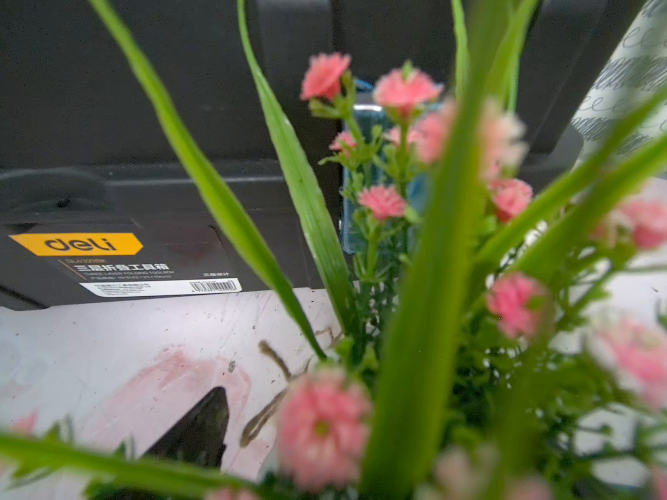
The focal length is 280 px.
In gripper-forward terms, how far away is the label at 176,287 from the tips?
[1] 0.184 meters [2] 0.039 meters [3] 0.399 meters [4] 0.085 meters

4

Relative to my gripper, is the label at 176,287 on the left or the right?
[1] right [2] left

2

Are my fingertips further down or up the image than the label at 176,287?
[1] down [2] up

1

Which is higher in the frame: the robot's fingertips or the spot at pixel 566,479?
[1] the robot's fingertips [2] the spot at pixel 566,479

1

